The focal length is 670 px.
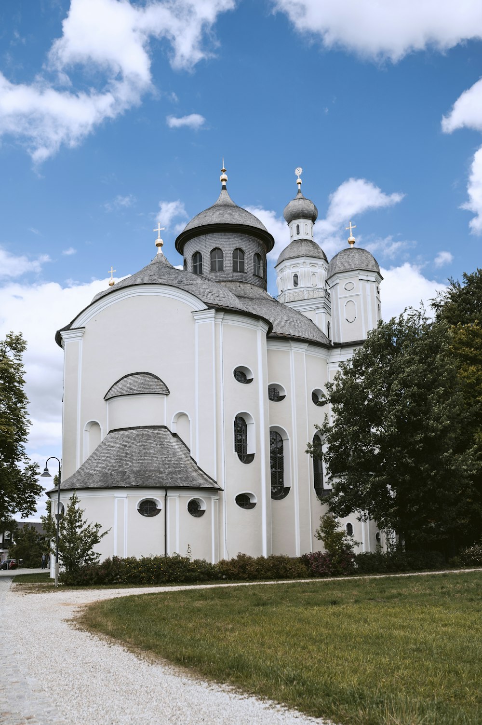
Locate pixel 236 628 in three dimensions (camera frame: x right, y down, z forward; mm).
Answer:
(-68, 4419, 11156)

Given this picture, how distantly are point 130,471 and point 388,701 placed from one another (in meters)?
21.0

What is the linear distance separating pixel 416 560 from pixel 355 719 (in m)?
22.2

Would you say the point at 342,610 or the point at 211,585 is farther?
the point at 211,585

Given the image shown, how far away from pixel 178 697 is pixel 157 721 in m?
0.83

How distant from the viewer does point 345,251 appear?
134ft

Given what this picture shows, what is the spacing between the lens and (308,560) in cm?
2712

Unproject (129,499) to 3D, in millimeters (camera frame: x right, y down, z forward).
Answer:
(-4288, 5242, 25766)

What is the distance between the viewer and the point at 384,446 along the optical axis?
26859 millimetres

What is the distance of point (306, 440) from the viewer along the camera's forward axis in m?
34.7

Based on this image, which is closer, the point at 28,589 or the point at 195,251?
the point at 28,589

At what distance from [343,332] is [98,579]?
21.9 meters

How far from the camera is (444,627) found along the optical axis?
10766 millimetres

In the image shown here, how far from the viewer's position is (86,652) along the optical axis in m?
9.34

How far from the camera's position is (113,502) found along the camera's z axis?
1014 inches

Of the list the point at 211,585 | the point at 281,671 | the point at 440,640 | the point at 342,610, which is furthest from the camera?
the point at 211,585

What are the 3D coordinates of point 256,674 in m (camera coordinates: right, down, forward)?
(0.17, 3.55, 7.64)

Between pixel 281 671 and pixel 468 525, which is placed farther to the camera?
pixel 468 525

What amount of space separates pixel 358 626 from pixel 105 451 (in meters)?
18.7

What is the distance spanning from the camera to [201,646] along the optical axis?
9320 mm

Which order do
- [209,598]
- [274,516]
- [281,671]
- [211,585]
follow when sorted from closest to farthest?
[281,671] < [209,598] < [211,585] < [274,516]

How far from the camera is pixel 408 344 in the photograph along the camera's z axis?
28203 mm

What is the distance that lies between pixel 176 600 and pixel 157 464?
36.7ft
